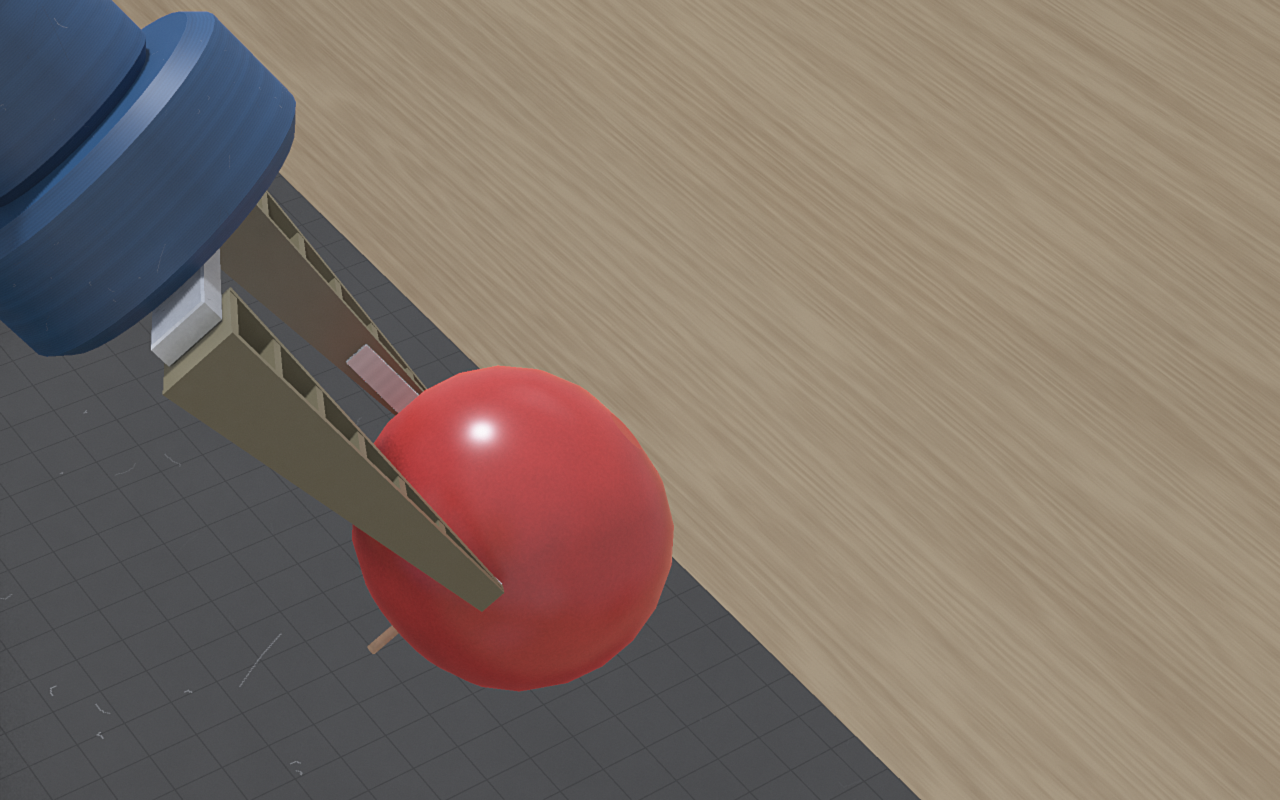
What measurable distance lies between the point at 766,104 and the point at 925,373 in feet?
1.497

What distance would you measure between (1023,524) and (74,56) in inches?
70.99

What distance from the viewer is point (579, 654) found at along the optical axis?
58.9 cm

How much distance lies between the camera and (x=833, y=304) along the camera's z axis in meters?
2.491

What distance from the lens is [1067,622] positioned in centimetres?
217.7

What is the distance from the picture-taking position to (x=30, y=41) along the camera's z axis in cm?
52.5

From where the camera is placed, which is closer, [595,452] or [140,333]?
[595,452]

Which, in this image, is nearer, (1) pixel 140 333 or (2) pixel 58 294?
(2) pixel 58 294

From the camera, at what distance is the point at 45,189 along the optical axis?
1.732 ft

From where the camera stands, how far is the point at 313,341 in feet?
2.054

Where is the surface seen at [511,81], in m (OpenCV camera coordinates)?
(-0.136, -0.338, 2.753)

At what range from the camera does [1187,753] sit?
2072mm

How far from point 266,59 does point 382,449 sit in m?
2.222

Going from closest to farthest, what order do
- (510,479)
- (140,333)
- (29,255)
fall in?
1. (29,255)
2. (510,479)
3. (140,333)

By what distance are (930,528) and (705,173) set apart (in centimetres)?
55.0

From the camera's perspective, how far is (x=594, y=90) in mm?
2749

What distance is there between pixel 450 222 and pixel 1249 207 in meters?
0.816

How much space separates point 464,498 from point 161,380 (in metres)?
0.376

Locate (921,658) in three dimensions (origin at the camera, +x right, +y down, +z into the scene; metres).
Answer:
(0.232, 0.213, 2.136)

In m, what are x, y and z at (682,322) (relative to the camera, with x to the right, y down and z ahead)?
(0.040, -0.073, 2.456)

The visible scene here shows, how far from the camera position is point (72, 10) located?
20.98 inches

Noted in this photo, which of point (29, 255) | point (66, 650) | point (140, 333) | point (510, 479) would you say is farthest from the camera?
point (140, 333)

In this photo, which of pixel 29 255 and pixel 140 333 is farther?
pixel 140 333
